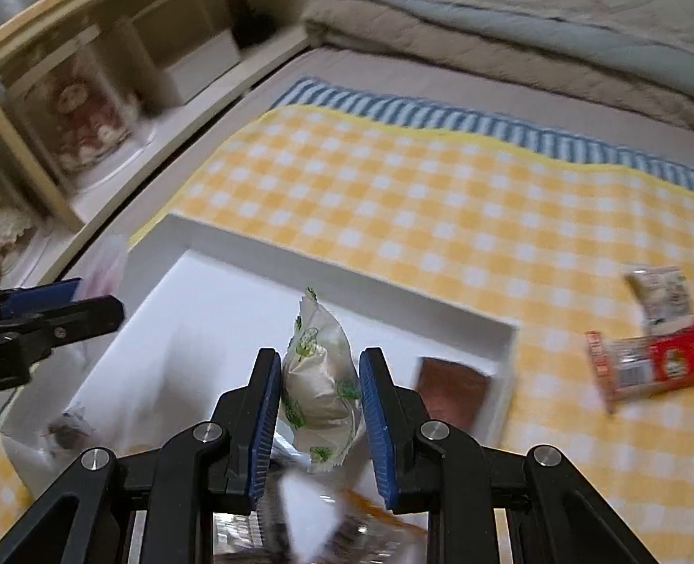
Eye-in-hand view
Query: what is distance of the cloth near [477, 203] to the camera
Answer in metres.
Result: 0.336
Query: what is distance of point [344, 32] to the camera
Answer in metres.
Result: 0.576
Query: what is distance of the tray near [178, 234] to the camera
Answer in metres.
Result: 0.328
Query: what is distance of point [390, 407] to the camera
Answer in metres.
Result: 0.088
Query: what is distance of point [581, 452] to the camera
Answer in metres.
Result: 0.196
